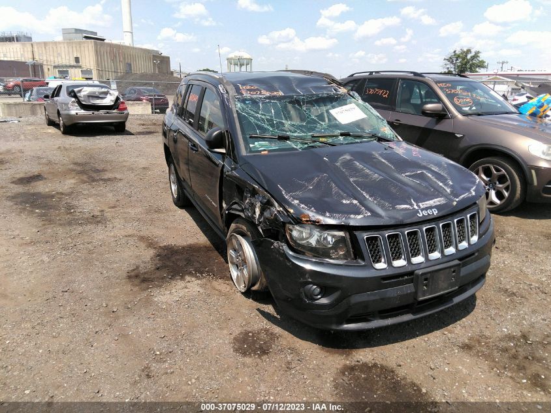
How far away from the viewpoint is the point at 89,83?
1214 cm

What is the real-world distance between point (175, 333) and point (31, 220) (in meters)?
3.57

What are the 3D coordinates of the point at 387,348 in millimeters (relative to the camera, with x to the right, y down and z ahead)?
(815, 1032, 2854)

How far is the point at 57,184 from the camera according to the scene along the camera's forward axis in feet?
23.3

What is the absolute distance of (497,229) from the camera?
4.95m

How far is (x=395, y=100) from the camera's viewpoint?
21.8 feet

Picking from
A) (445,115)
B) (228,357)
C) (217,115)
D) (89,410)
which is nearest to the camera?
(89,410)

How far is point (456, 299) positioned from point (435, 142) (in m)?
3.75

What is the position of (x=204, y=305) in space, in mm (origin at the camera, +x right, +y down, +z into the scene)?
(-615, 849, 3373)

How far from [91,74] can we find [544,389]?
219 ft

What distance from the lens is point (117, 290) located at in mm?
3616

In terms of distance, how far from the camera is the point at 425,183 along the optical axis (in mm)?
2890

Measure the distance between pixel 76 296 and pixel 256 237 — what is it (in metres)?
1.87

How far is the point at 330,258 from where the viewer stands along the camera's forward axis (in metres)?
2.50

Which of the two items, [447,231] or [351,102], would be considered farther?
[351,102]

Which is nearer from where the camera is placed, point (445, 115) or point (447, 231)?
point (447, 231)

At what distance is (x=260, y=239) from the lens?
9.18 ft

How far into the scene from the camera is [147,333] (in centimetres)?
299

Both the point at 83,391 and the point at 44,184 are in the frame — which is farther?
the point at 44,184

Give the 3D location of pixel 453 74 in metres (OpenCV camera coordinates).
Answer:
(3.12, -2.32, 6.89)

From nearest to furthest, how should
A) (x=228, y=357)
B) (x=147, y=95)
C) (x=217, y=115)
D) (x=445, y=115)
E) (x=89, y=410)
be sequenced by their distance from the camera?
(x=89, y=410), (x=228, y=357), (x=217, y=115), (x=445, y=115), (x=147, y=95)

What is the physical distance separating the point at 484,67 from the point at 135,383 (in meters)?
58.1

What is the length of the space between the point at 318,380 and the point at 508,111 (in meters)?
5.55
